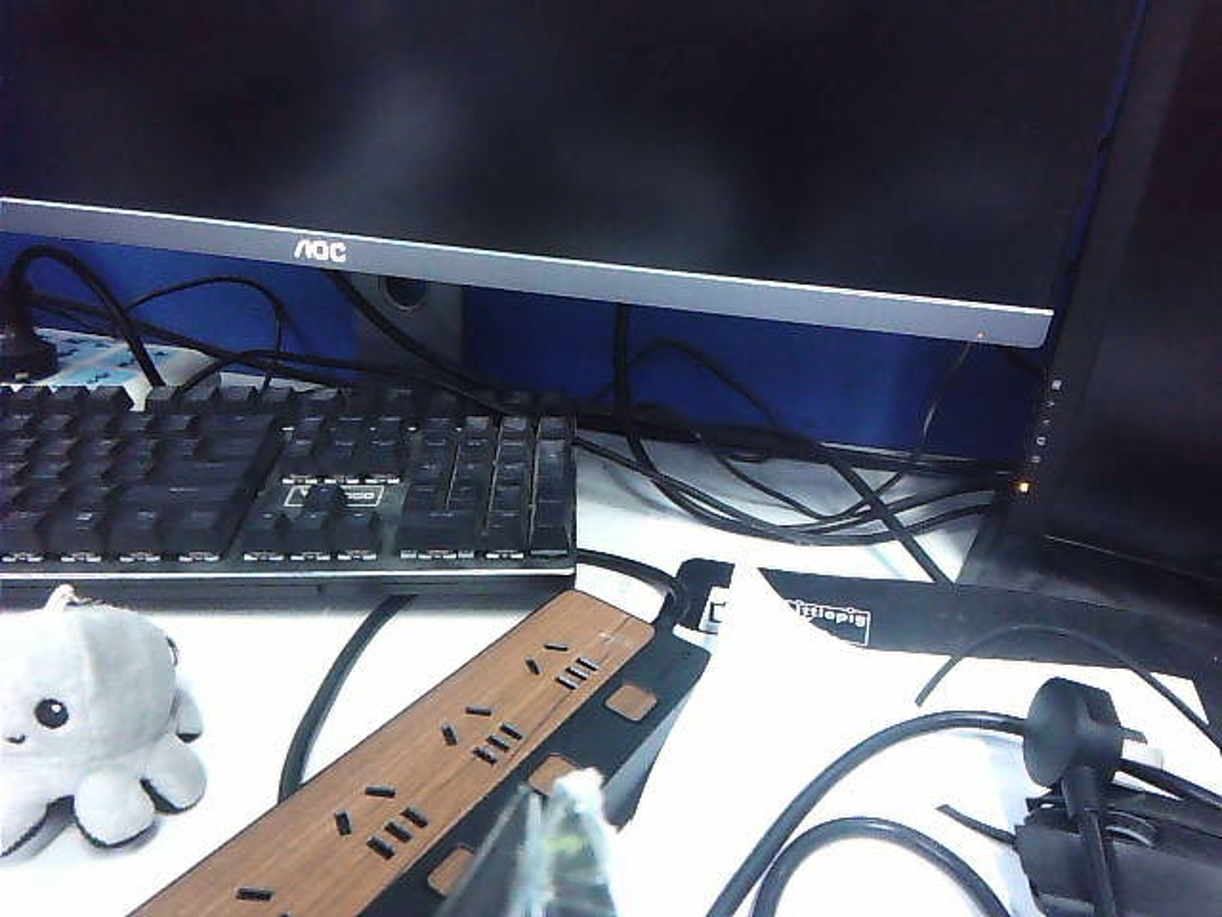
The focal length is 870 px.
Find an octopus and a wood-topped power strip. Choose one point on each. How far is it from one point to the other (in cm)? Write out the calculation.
Octopus: at (86, 717), depth ≈ 26.3 cm
Wood-topped power strip: at (422, 767), depth ≈ 26.4 cm
Offset across the image ≈ 10.2 cm
Depth offset = 26.4 - 26.3 = 0.1 cm
Straight-line distance = √(offset across the image² + depth offset²) = √(10.2² + 0.1²) = 10.2 cm
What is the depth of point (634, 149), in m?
0.350
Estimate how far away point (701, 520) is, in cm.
47.2
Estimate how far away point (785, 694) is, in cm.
34.1
